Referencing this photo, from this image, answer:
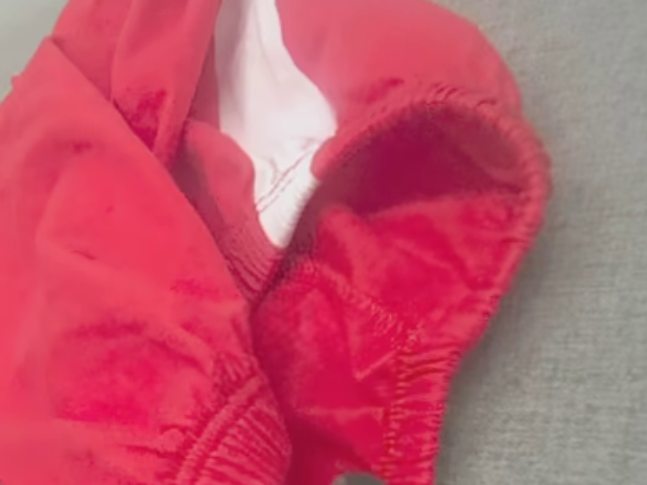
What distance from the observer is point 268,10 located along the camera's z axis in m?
0.264

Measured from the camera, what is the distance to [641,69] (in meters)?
0.211

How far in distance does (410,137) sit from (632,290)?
2.31 inches

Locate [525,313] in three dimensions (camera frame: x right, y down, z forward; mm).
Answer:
(40, 15, 177)

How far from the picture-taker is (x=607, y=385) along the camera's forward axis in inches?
6.29

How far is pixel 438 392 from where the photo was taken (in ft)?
0.548

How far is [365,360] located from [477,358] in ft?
0.072

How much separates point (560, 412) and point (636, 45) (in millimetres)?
100

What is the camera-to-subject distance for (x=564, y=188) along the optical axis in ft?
0.644

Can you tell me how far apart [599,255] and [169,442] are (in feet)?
0.310

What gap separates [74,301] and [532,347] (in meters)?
0.094

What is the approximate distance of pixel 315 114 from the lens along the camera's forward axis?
0.223 metres

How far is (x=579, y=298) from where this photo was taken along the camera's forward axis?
175mm

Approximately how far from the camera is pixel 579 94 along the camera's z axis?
216 millimetres

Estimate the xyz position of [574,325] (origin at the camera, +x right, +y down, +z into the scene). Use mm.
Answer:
(48, 17, 171)

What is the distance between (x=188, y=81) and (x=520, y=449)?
139 mm

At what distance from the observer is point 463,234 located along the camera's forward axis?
0.609 feet

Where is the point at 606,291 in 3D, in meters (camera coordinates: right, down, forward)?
(0.053, 0.010, 0.173)
